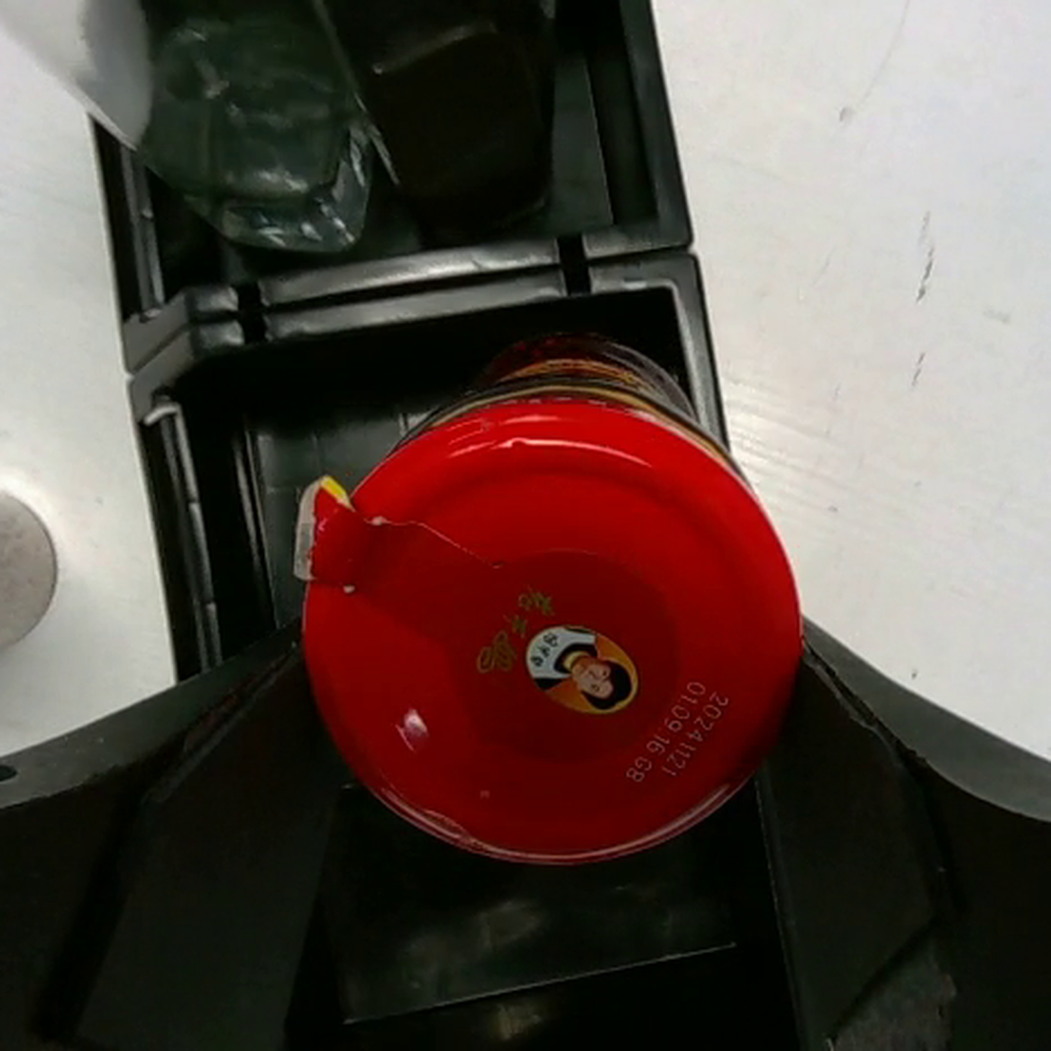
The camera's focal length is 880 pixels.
Q: How far is the red-lidded dark jar from me, looking through this camera, in centimetres? Tell me briefly.
A: Estimated at 10.8 cm.
Q: Does the red-lidded dark jar fit in 5 cm of space side to side? Write 1 for yes and 0 for no.
A: 0
